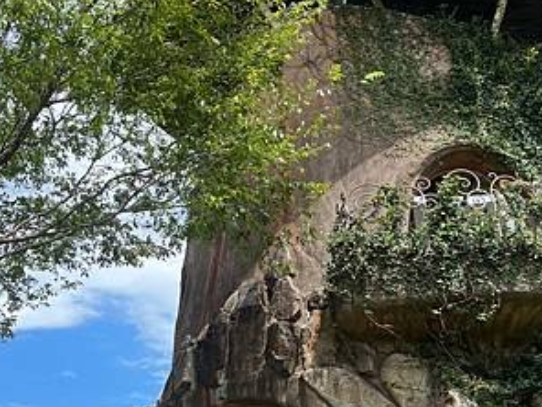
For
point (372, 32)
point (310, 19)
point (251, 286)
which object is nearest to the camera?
point (310, 19)

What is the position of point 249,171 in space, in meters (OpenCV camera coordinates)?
(-0.21, -0.31, 9.40)

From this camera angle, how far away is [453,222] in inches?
418

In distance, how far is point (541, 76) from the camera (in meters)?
14.1

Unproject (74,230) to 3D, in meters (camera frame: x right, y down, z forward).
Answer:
(-1.99, 0.27, 9.48)

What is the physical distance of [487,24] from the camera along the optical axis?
14.5 meters

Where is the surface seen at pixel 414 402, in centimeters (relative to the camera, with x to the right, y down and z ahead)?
(159, 220, 1060)

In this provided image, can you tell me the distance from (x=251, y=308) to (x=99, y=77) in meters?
4.55

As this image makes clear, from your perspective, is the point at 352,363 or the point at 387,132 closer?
the point at 352,363

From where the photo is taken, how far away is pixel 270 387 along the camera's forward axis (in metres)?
11.2

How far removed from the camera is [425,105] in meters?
13.4

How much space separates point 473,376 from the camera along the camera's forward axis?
35.1 feet

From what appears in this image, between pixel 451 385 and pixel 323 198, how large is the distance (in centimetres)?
311

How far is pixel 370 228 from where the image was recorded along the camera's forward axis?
11080 millimetres

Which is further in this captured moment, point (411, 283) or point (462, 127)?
point (462, 127)

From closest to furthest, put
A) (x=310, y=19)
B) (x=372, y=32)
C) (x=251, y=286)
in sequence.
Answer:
(x=310, y=19)
(x=251, y=286)
(x=372, y=32)

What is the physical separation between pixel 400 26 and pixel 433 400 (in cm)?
587

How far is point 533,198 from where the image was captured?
36.2 feet

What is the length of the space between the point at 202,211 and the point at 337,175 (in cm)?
370

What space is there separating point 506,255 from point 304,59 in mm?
4523

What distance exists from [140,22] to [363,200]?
495cm

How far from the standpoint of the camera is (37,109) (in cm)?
821

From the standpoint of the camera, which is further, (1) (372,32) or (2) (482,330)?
(1) (372,32)
